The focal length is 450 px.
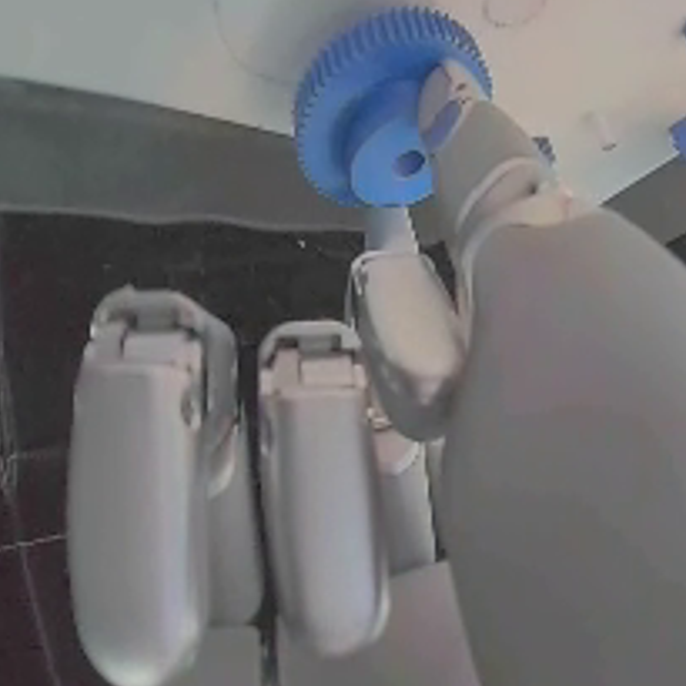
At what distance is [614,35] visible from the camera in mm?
142

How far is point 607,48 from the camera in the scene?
14.9cm

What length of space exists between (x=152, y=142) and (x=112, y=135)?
1.5 centimetres

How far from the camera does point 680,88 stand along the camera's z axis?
0.182 meters

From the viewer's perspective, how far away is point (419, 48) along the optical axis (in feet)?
0.350

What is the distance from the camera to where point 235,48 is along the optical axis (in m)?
0.127

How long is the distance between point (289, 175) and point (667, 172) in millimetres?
304

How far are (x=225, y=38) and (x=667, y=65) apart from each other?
0.198m

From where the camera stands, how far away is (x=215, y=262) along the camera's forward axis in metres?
0.737

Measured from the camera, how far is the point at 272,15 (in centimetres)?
11.8

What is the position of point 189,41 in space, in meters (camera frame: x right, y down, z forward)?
(-0.049, -0.066, 0.121)

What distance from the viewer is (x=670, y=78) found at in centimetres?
17.3

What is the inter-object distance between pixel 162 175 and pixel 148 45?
0.061 metres

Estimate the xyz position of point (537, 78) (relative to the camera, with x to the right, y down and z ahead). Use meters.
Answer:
(0.077, -0.090, 0.164)

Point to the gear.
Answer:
[389,102]
